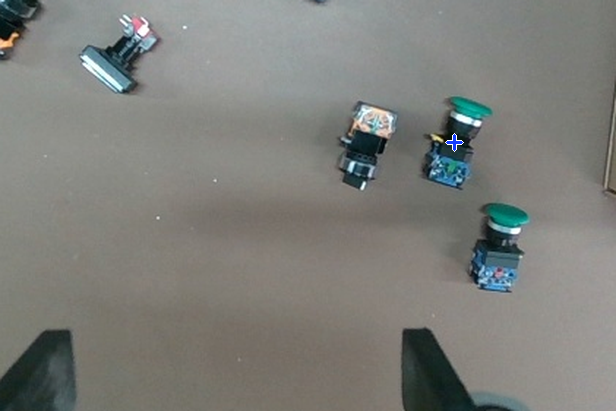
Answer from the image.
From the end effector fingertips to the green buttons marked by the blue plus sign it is 39.6 cm.
